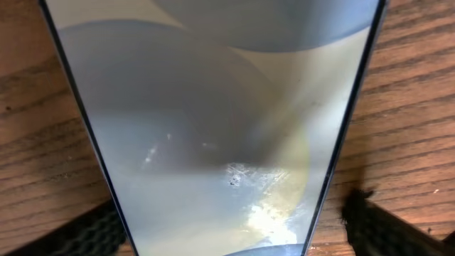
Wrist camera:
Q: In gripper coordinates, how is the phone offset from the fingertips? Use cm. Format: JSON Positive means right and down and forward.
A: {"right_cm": -0.2, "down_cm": -5.7, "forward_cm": -1.3}
